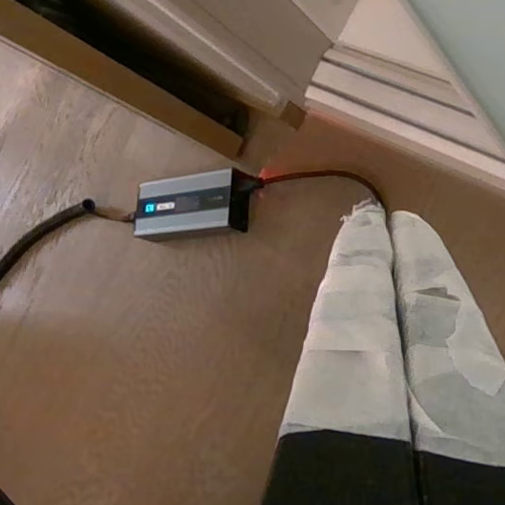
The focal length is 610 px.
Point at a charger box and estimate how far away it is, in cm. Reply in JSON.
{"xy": [192, 204], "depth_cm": 107.3}
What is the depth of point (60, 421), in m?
1.207
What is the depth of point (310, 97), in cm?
96.8
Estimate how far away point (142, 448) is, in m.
1.092
